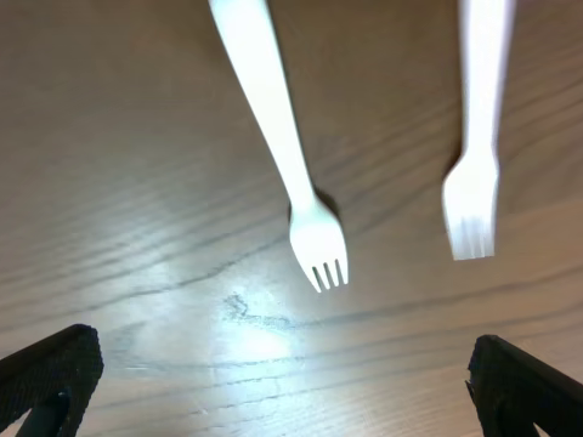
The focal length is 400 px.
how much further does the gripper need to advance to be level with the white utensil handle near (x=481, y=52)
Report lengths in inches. About 4.9 inches
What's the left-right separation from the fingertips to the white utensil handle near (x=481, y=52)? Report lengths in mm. 91 millimetres to the right
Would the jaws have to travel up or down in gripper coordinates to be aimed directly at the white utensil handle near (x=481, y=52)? Up
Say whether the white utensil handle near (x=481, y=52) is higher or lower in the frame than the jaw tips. Higher
